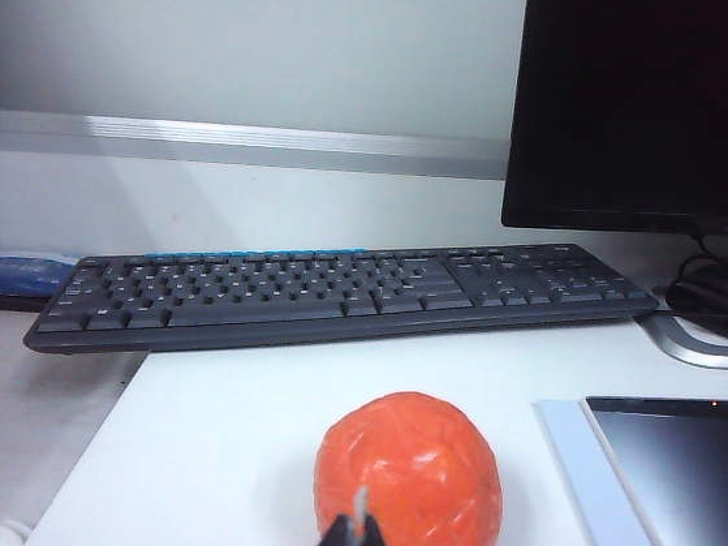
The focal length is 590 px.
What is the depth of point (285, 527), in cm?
26.4
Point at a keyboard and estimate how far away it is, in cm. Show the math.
Pixel: (340, 289)
Endpoints: (46, 307), (644, 290)
Apparent size = √((644 - 46)² + (307 - 290)²) = 598 px
Physical size ≈ 44.0 cm
Depth = focal length · physical size / apparent size = 590 · 44.0 / 598 = 43.4 cm
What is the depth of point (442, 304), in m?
0.44
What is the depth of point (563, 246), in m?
0.58
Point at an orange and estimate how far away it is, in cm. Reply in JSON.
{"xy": [410, 485], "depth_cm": 21.2}
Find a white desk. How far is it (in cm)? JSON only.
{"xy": [249, 402], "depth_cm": 34.9}
